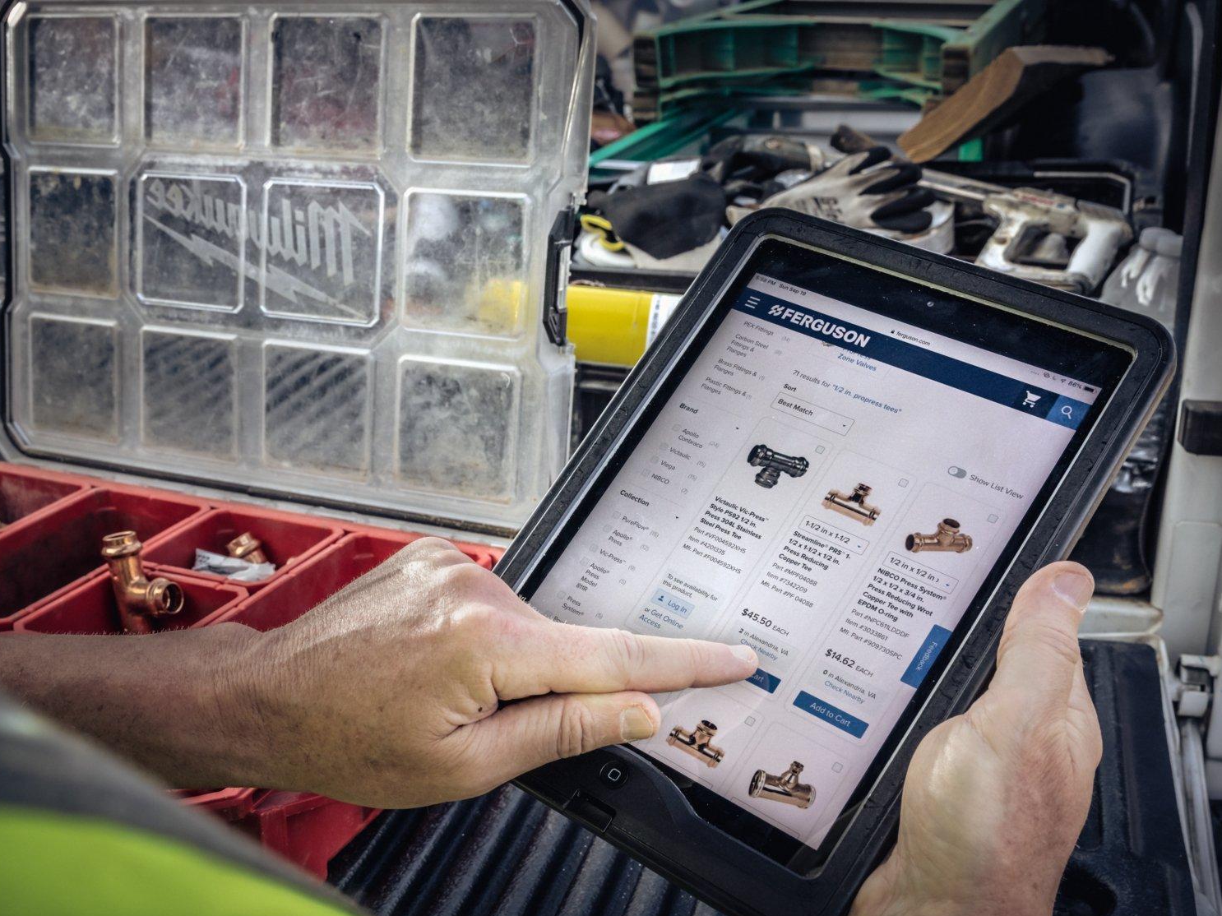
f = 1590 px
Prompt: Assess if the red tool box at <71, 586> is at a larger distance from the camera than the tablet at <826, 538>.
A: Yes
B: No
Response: A

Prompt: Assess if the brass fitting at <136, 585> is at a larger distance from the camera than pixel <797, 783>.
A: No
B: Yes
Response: B

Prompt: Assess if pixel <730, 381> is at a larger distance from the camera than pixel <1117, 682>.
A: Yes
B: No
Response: B

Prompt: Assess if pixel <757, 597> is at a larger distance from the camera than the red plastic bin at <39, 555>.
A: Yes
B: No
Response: B

